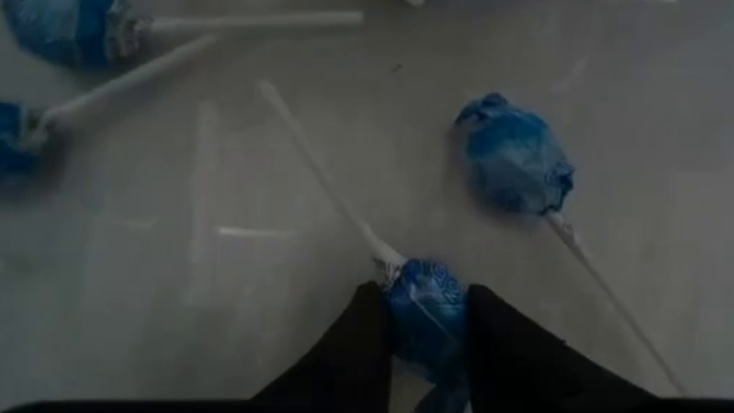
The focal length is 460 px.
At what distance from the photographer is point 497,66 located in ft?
0.39

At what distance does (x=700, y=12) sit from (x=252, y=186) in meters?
0.13

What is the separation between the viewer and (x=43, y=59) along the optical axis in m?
0.11

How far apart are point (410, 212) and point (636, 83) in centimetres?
6.8

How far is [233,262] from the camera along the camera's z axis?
10.9cm

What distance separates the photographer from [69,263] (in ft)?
0.35

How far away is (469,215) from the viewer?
0.11m

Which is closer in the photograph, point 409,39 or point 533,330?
point 533,330

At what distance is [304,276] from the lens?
10.9cm

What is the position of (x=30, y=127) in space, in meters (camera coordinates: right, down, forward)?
(-0.073, -0.017, 0.103)

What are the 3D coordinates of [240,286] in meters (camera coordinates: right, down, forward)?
(-0.029, 0.019, 0.108)

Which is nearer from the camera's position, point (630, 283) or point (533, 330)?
point (533, 330)

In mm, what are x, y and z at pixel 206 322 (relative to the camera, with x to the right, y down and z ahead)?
(-37, 27, 107)

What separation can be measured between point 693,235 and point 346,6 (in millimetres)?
105

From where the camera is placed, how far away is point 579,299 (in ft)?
0.36

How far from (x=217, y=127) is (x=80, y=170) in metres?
0.03

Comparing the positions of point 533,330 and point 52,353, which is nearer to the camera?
point 533,330

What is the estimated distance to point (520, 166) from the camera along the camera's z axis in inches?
3.82

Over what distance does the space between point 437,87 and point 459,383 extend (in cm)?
7.0

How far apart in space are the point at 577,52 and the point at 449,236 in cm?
5.9

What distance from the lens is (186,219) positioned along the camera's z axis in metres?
0.11
